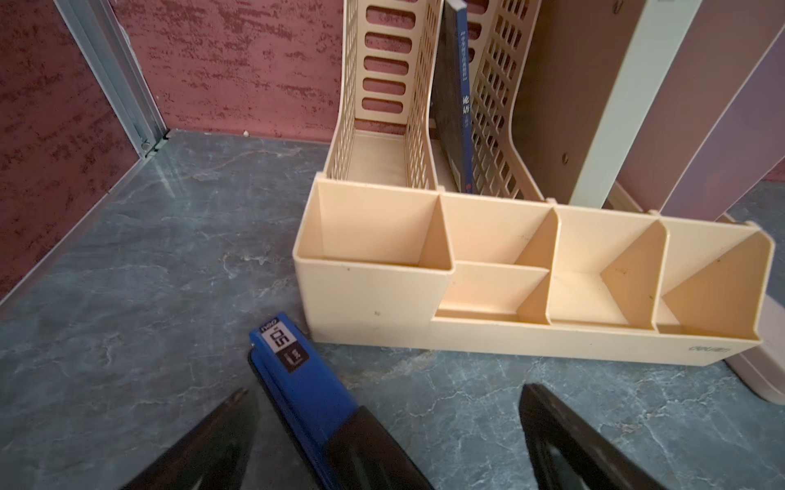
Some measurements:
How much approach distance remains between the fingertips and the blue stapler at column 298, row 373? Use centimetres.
Roughly 4.0 centimetres ahead of the tips.

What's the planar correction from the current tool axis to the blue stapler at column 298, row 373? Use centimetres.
It's 4.9 centimetres left and 3.8 centimetres down in the gripper's frame.

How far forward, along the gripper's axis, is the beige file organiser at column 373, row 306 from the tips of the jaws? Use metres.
Still 0.068 metres.

